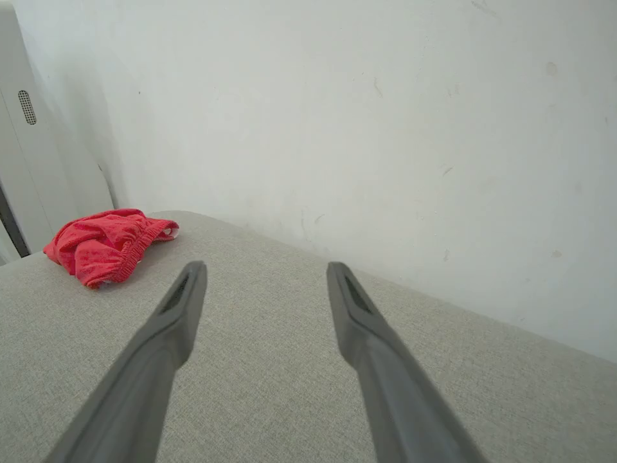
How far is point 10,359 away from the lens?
251 mm

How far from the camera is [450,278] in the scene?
518 millimetres

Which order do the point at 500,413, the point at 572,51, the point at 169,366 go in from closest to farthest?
1. the point at 169,366
2. the point at 500,413
3. the point at 572,51

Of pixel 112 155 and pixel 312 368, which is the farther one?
pixel 112 155

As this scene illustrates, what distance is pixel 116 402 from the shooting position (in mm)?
55

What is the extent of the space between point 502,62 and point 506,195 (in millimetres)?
158

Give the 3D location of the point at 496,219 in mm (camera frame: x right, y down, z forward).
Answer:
(253, -15, 458)

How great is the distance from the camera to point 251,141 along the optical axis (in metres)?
0.659

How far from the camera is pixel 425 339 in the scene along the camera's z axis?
30.5 cm

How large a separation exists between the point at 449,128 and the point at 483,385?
33.0cm

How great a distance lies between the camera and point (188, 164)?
2.641 ft

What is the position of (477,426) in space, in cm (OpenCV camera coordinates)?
(11.7, 13.4, 21.9)

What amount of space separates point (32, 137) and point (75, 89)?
327 millimetres

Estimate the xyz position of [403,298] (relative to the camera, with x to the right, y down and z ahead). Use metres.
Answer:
(0.109, 0.077, 0.375)

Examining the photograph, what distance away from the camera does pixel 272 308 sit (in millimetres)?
328

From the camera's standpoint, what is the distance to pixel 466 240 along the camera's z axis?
1.600 feet

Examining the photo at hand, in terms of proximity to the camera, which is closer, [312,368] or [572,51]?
[312,368]

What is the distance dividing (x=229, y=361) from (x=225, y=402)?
0.131 ft

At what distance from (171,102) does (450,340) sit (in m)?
0.780

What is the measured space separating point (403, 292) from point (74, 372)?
0.347 metres

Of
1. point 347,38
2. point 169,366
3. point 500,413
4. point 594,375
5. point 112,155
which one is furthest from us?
point 112,155

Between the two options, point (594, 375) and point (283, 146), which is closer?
point (594, 375)

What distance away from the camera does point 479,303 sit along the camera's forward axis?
503mm
